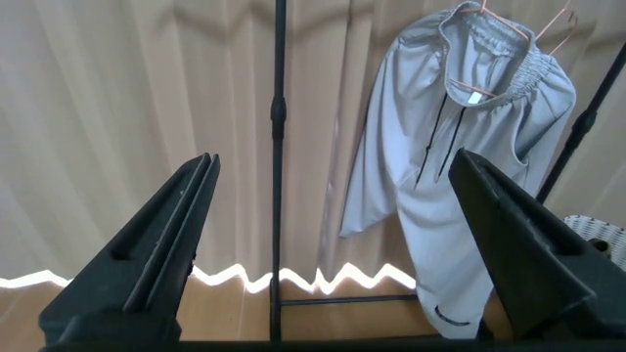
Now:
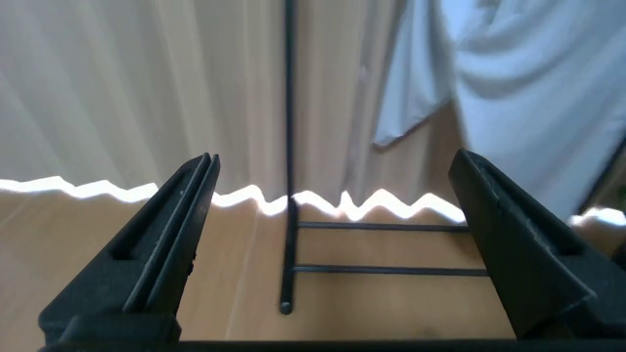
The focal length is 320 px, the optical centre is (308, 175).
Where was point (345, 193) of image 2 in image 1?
[319, 270]
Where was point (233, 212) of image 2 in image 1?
[221, 292]
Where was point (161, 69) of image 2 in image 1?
[163, 186]
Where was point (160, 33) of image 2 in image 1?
[165, 161]
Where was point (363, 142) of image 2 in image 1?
[332, 234]
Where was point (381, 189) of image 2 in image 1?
[348, 263]
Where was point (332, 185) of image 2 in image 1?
[307, 264]
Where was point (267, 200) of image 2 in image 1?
[251, 281]
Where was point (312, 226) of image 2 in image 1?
[292, 304]
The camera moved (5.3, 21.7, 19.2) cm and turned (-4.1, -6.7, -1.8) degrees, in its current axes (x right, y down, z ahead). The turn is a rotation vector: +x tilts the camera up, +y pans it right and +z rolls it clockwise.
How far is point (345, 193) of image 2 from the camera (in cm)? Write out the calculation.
Match in image 1: (319, 270)
Lens distortion: small
With the camera's turn undone = (319, 270) rotated by (4.1, 6.7, 1.8) degrees = (354, 247)
Shift in y = 247 - 193 = 54 px
Pixels from centre = 247 - 175 = 72 px
Depth = (focal length × move down - pixels from centre × move ahead) / shift = (320 × 21.7 - 72 × 19.2) / 54 = (6944 - 1382.4) / 54 = 5561.6 / 54 = 103.0 cm
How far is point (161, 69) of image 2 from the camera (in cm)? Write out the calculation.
Match in image 1: (163, 186)
Lens distortion: small
With the camera's turn undone = (163, 186) rotated by (4.1, 6.7, 1.8) degrees = (206, 159)
Shift in y = 159 - 69 = 90 px
Pixels from centre = 159 - 175 = -16 px
Depth = (focal length × move down - pixels from centre × move ahead) / shift = (320 × 21.7 - (-16) × 19.2) / 90 = (6944 - (-307.2)) / 90 = 7251.2 / 90 = 80.6 cm
